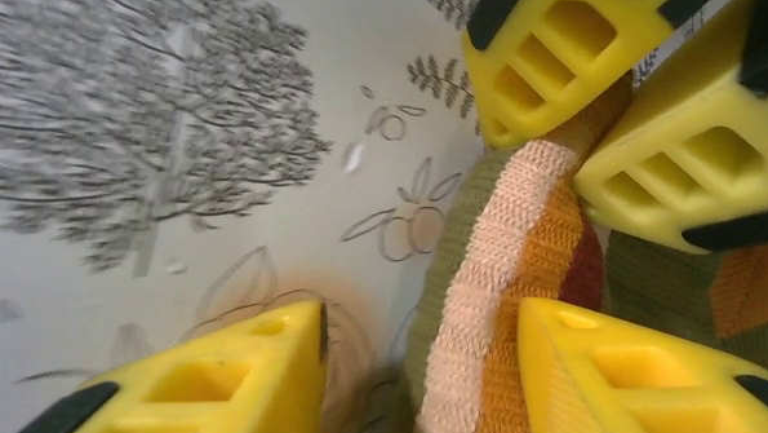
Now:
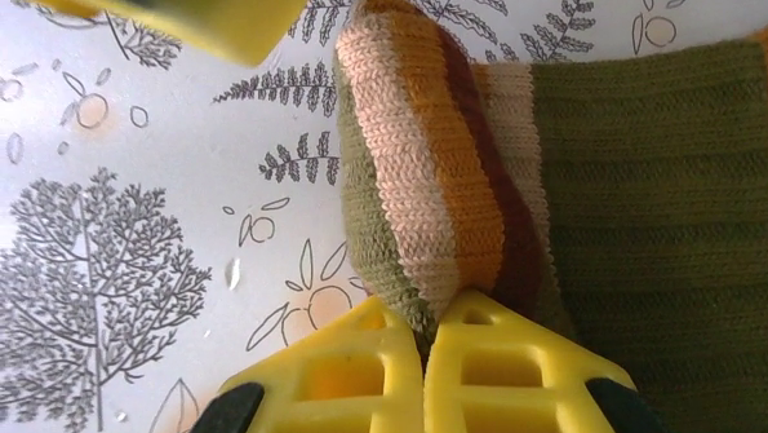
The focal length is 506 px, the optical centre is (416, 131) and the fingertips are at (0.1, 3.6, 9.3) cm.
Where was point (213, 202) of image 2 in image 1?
[354, 75]
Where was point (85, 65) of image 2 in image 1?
out of view
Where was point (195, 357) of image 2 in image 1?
[288, 228]
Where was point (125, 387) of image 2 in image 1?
[190, 233]
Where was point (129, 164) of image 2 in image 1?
out of view
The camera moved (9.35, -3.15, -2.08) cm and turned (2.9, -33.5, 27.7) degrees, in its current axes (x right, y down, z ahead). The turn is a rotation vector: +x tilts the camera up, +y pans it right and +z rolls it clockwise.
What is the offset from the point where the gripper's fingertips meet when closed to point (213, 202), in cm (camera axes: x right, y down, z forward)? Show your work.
Match in image 1: (354, 75)
Lens distortion: small
Corrected for the turn = (354, 75) rotated by (-2.9, 33.5, -27.7) degrees = (639, 59)
Shift in x = 639 - 213 = 426 px
Pixels from centre = 639 - 416 = 223 px
Depth = (focal length * move right - pixels from centre * move ahead) / shift = (506 * 9.35 - 223 * (-2.08)) / 426 = (4731.1 - (-463.84)) / 426 = 5194.94 / 426 = 12.2 cm
Right of the camera = (x - centre x) * depth / focal length = (213 - 416) * 12.2 / 506 = -4.9 cm
Down from the camera = (y - centre y) * depth / focal length = (202 - 131) * 12.2 / 506 = 1.7 cm
From the fingertips = (right, down, depth) - fingertips = (-4.9, 1.7, 12.2) - (0.1, 3.6, 9.3) = (-5.0, -1.9, 2.9) cm
Between the fingers? no
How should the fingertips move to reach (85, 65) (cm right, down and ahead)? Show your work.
Match in image 1: out of view, so can't triangulate
Depth ~ 13.4 cm
Right of the camera = (x - centre x) * depth / focal length = (85 - 416) * 13.4 / 506 = -8.8 cm
Down from the camera = (y - centre y) * depth / focal length = (65 - 131) * 13.4 / 506 = -1.7 cm
From the fingertips = (right, down, depth) - fingertips = (-8.8, -1.7, 13.4) - (0.1, 3.6, 9.3) = (-8.9, -5.3, 4.1) cm
Between the fingers? no
